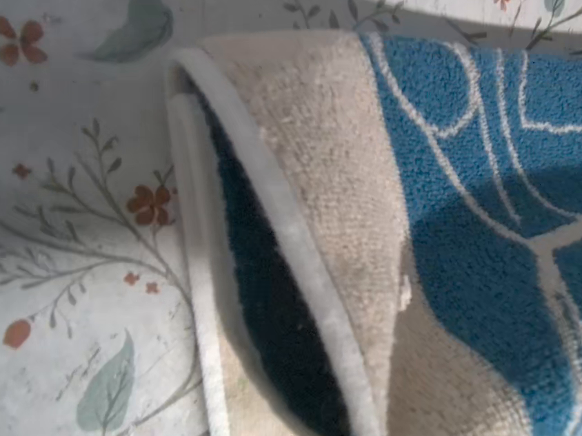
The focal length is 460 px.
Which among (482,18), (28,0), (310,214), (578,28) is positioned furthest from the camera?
(578,28)

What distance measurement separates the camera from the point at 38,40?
0.496 ft

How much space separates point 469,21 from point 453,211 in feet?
0.307

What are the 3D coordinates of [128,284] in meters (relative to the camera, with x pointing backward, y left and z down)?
(-0.163, 0.049, 0.021)

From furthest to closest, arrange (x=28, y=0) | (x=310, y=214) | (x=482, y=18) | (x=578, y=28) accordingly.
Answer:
(x=578, y=28)
(x=482, y=18)
(x=28, y=0)
(x=310, y=214)

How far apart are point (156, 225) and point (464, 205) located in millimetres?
101

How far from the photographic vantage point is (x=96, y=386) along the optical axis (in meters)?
0.163

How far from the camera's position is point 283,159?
11.1 cm

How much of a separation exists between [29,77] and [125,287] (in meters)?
0.060

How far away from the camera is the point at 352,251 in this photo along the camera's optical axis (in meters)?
0.105

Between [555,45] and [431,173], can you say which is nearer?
[431,173]

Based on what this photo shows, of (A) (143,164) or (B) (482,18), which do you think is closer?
(A) (143,164)

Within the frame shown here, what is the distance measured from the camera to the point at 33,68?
0.497 ft

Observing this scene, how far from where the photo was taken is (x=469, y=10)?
196 millimetres

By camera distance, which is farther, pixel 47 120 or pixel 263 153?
pixel 47 120

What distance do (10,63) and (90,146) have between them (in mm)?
25

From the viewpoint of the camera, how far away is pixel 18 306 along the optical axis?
0.507 feet

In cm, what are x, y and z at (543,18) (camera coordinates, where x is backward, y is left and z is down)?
(-21.1, -12.1, -9.0)

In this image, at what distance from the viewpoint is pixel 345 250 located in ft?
0.342

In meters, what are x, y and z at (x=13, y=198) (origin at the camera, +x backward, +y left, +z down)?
(-0.152, 0.073, -0.004)

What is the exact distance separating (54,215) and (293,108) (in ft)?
0.260

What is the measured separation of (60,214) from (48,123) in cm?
2.4

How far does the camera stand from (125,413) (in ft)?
0.547
